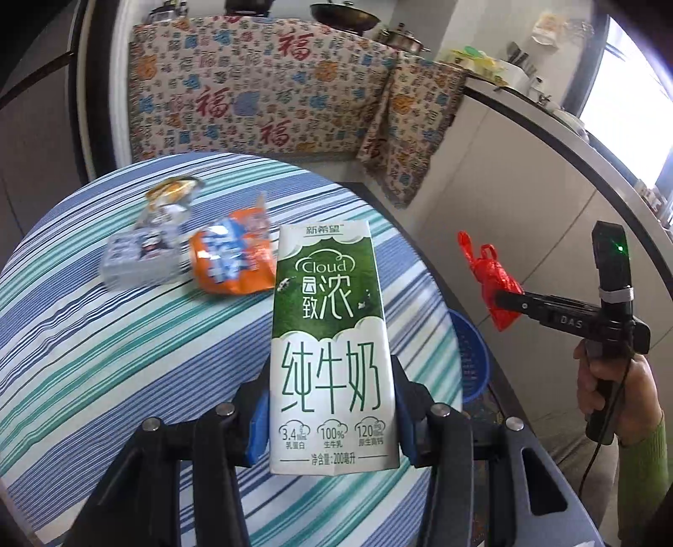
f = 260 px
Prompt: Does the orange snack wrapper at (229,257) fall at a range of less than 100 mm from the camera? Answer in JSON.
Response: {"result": false}

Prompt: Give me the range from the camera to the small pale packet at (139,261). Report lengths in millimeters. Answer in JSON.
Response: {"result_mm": 194}

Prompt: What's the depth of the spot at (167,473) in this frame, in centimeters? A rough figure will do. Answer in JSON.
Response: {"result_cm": 5}

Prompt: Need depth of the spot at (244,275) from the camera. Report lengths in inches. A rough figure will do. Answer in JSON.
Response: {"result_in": 9}

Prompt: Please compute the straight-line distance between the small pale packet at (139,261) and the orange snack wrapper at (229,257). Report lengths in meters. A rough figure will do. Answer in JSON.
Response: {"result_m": 0.10}

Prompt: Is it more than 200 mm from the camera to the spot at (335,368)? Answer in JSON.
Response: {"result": false}

